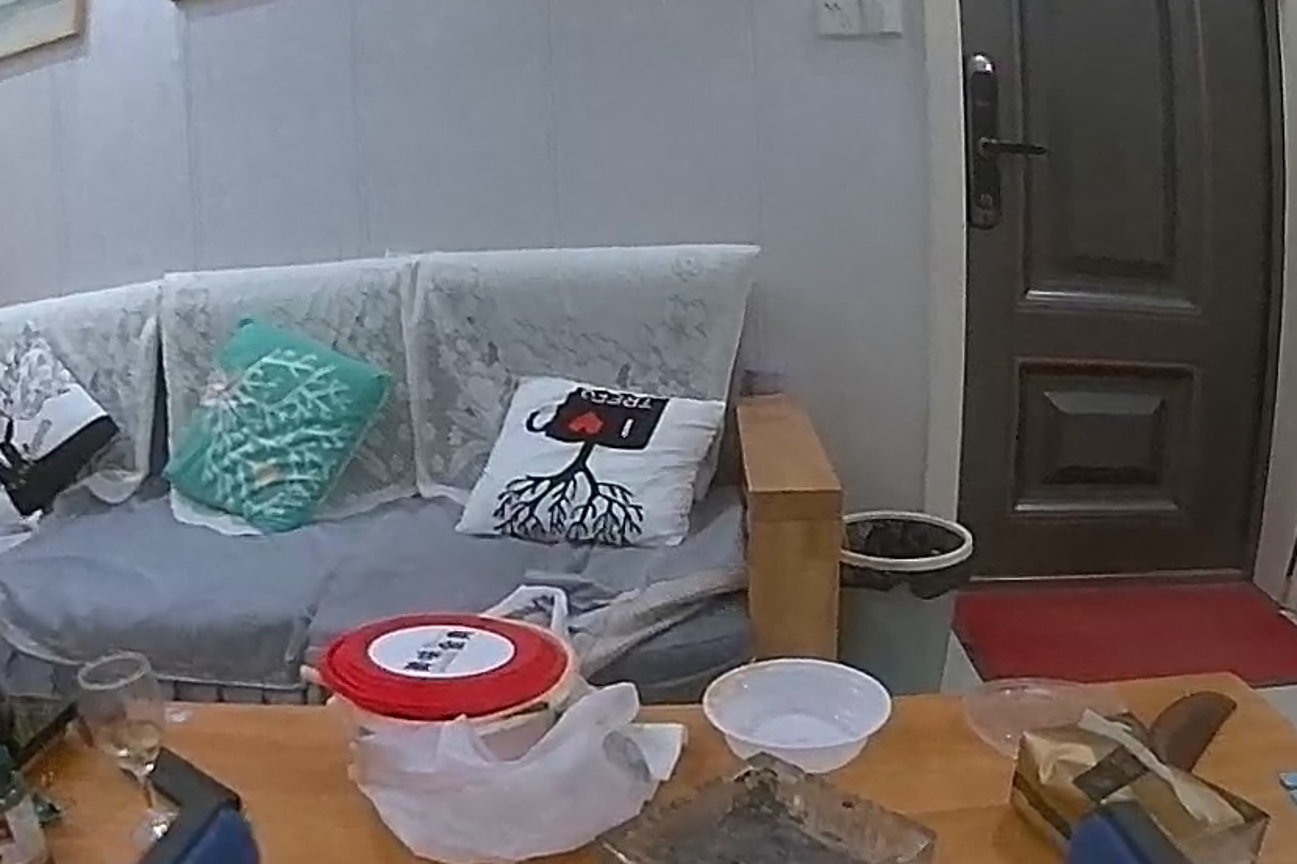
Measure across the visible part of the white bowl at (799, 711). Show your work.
Physical size ≈ 14.3 cm
Edge pixels: (705, 691), (880, 731)
Size in pixels = √((880 − 705)² + (731 − 691)²) = 180 px
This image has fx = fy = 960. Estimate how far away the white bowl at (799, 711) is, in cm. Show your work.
Depth = focal length × physical size ÷ size in pixels = 960 × 14.3 ÷ 180 = 76.3 cm
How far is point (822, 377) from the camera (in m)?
1.902
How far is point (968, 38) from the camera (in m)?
1.862
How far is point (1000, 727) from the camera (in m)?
0.738
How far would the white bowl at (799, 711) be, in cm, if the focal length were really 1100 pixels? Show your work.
Depth = focal length × physical size ÷ size in pixels = 1100 × 14.3 ÷ 180 = 87.4 cm
